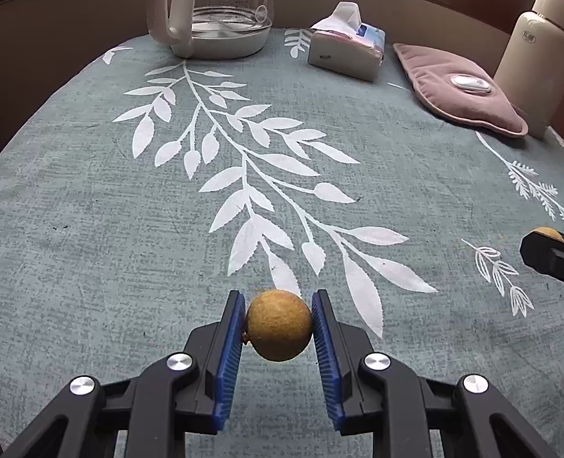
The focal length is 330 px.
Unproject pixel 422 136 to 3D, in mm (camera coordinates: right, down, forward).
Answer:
(143, -93, 302)

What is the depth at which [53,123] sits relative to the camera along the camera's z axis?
23.2 centimetres

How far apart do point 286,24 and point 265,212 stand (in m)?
0.498

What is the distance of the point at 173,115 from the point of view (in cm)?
26.2

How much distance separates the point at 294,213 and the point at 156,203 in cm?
9.1

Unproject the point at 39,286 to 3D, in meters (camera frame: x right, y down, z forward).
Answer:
(-0.135, 0.033, 0.144)

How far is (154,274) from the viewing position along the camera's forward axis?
0.549 feet

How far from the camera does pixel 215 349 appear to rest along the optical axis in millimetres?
86

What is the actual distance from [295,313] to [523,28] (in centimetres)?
52.4

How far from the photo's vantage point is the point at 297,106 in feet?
0.977

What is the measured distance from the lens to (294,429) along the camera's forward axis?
4.91 inches

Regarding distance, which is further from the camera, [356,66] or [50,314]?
[356,66]

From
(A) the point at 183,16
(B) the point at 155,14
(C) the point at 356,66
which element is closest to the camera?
(B) the point at 155,14

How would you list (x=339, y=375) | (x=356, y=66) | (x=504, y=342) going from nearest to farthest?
(x=339, y=375) < (x=504, y=342) < (x=356, y=66)

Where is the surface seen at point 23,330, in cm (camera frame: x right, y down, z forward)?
(-13.4, 5.5, 12.5)

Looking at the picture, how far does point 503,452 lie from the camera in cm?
4.9

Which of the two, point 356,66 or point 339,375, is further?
point 356,66

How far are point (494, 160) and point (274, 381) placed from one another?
0.320 metres

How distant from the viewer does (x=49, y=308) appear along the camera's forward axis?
138 mm

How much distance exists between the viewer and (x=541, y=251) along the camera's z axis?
0.131m

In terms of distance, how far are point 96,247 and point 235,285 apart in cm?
8.6

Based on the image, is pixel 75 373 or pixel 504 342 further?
pixel 504 342

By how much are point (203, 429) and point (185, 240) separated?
13.2cm
